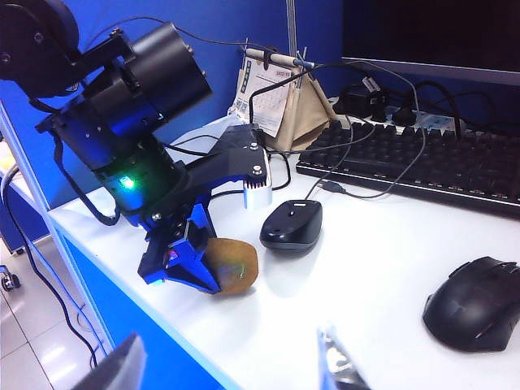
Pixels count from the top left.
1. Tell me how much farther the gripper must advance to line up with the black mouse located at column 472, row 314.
about 14.6 centimeters
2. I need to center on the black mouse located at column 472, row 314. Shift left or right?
right
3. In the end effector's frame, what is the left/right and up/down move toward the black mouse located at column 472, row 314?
right: 17.4 centimeters, down: 15.9 centimeters
